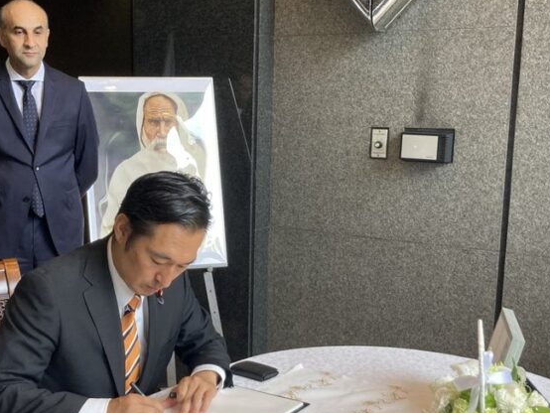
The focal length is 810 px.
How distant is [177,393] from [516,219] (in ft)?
5.84

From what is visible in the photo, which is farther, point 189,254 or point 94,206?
point 94,206

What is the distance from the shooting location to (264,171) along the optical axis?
141 inches

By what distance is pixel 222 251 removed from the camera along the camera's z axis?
324 cm

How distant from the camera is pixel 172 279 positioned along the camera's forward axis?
1.70m

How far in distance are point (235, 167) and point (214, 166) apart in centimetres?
33

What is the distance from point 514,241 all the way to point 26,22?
1943 mm

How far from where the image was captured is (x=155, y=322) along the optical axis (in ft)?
6.11

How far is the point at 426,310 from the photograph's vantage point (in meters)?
3.24

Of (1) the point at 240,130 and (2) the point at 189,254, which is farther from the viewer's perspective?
(1) the point at 240,130

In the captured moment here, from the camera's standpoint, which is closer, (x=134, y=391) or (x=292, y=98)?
(x=134, y=391)

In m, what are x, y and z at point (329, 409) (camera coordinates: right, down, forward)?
(0.12, 0.43, 1.73)

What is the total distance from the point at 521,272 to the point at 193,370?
63.9 inches

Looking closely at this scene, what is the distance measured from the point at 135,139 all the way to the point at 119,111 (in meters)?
0.12

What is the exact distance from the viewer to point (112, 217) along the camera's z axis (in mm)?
3186

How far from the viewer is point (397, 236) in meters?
3.29

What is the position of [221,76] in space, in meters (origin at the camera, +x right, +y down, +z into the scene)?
(-0.24, -0.57, 3.61)

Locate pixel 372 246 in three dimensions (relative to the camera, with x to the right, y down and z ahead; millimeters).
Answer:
(395, 166, 3344)

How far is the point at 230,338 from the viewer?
3671 millimetres

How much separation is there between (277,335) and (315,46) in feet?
4.15

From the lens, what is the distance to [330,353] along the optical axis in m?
2.14
